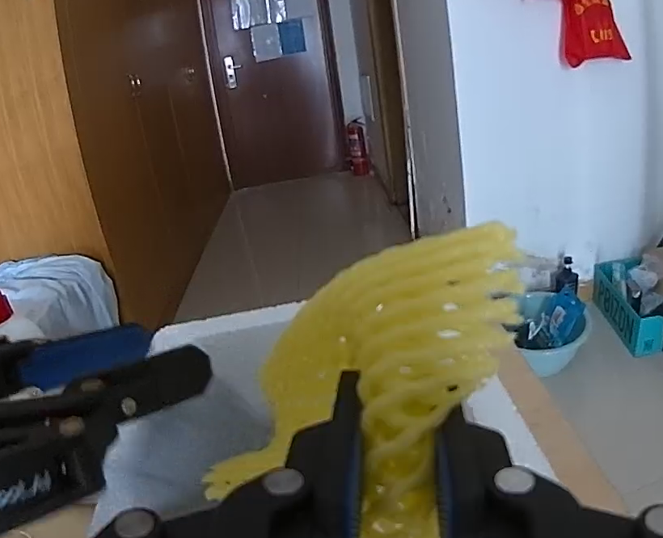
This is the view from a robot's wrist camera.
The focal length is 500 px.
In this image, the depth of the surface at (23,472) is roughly 0.09 meters.
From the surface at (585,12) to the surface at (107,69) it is 1.80 meters.
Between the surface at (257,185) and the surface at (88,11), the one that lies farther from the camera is the surface at (257,185).
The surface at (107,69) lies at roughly 1.79 meters from the camera.
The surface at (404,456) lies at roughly 0.10 meters from the camera.
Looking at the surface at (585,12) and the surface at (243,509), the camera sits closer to the surface at (243,509).
